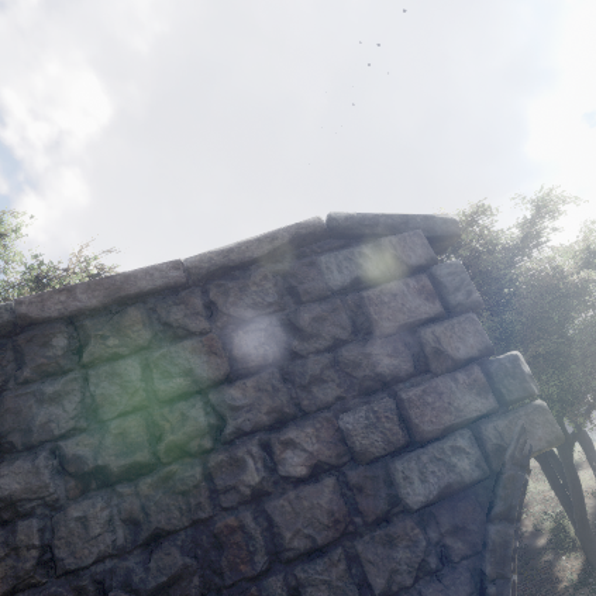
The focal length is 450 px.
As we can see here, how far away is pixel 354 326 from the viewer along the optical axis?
3.57 metres

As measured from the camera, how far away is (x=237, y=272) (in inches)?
146

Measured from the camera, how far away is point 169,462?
3.07m

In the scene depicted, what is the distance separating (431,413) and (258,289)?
1638mm

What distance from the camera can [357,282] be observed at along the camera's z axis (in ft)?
12.2

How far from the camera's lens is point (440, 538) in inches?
116

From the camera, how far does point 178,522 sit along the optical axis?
9.59 ft

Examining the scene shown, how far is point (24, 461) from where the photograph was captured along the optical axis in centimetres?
303

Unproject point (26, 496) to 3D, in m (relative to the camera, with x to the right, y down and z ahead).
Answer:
(-1.69, 1.24, 2.94)

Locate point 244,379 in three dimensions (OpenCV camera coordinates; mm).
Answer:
(-378, 601, 3336)

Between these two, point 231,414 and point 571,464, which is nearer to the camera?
point 231,414

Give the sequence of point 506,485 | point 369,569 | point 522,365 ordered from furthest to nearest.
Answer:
point 522,365 > point 506,485 > point 369,569

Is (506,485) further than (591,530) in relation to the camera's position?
No

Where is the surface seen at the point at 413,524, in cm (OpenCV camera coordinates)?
(78, 152, 298)

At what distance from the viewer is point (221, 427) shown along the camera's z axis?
3.18 meters

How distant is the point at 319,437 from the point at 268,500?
528mm

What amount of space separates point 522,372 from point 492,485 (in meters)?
0.89

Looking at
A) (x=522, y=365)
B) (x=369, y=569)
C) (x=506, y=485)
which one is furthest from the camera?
(x=522, y=365)

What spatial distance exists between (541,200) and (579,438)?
8934 millimetres

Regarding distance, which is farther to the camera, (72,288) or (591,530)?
(591,530)

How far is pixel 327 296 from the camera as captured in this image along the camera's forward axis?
3667mm

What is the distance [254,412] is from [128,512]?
981 millimetres

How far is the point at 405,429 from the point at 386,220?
181cm
